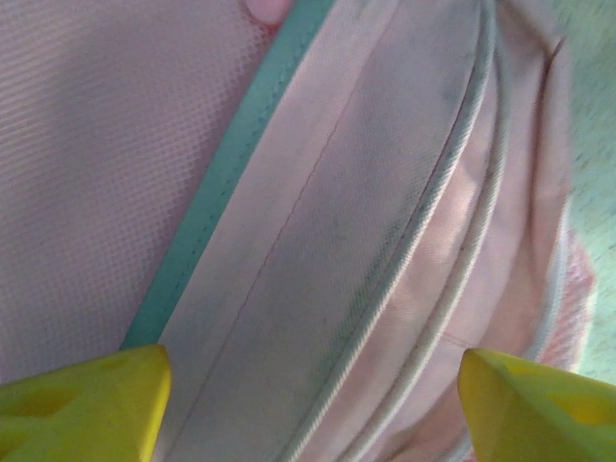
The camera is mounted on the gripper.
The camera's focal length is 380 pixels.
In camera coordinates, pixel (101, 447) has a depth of 2.6 in.
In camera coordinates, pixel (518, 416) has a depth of 2.7 in.
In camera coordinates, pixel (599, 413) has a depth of 2.7 in.
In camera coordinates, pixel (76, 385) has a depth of 2.8 in.
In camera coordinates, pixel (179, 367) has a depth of 4.2 in.
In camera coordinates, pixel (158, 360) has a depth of 3.5 in.
